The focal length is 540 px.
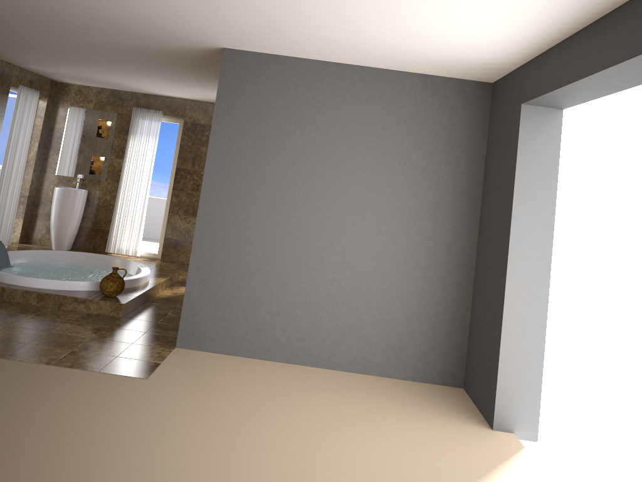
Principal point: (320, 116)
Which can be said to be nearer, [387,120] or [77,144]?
[387,120]

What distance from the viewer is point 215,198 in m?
4.52

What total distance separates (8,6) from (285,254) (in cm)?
297

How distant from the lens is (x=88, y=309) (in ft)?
16.4

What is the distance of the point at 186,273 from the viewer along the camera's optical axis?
7.51 metres

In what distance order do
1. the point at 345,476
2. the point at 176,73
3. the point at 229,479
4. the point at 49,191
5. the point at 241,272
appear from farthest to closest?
1. the point at 49,191
2. the point at 176,73
3. the point at 241,272
4. the point at 345,476
5. the point at 229,479

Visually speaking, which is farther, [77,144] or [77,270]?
[77,144]

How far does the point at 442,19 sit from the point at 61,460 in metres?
3.00

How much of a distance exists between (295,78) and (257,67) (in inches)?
13.5

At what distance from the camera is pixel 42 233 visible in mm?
8240

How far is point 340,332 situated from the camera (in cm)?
438

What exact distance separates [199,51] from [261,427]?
3.10 metres

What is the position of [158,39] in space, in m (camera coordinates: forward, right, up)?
(4.73, -1.41, 0.67)

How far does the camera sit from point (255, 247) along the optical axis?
14.7 ft

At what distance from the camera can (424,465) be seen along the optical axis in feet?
9.80

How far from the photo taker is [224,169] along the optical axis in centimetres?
455

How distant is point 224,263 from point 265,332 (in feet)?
2.09

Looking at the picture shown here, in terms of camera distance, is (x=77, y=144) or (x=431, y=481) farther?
(x=77, y=144)

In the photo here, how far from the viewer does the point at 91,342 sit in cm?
421

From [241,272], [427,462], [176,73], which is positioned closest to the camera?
[427,462]

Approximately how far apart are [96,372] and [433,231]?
269cm

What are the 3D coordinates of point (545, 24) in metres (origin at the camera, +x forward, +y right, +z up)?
(3.06, 1.26, 0.52)

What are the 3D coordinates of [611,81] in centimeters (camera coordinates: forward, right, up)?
(294, 158, 19)
